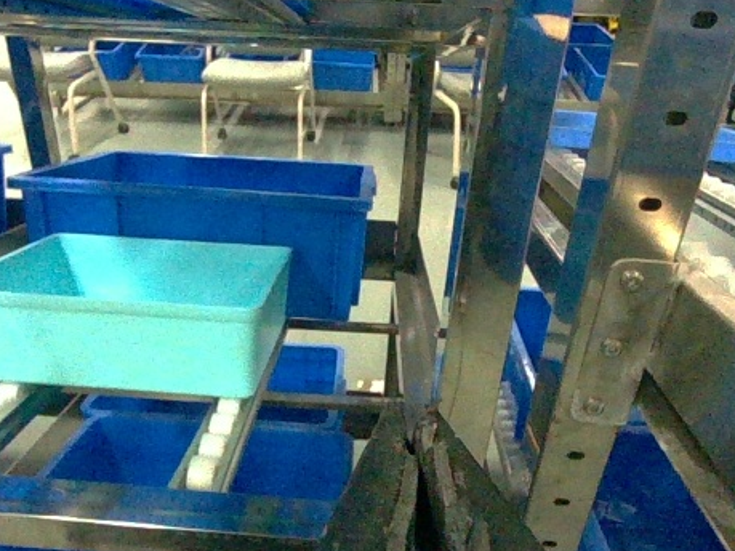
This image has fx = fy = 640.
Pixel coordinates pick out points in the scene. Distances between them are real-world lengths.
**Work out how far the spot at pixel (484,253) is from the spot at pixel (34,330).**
The segment joining the spot at pixel (484,253) and the spot at pixel (34,330) has a length of 48.2 cm.

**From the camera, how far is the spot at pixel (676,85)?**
The spot at pixel (676,85) appears at a camera distance of 34.0 cm.

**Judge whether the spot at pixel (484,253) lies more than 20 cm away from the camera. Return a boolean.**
true

